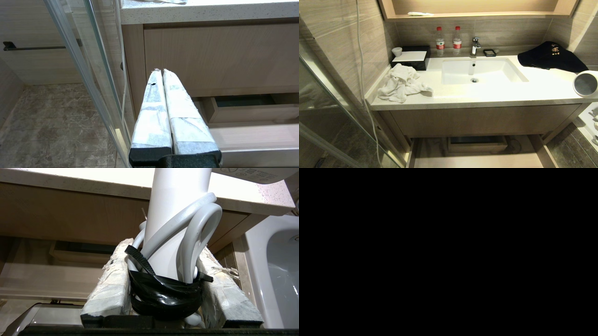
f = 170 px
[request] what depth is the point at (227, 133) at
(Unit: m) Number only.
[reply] 0.790
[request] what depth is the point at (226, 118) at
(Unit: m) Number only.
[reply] 0.793
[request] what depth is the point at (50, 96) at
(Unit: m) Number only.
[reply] 1.182
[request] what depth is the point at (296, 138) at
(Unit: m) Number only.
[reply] 0.777
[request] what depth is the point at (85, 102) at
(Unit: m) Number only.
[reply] 1.151
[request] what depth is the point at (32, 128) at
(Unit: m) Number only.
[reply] 1.024
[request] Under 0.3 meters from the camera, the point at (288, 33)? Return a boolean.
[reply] False
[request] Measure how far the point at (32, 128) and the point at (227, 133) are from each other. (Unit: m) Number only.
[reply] 1.133
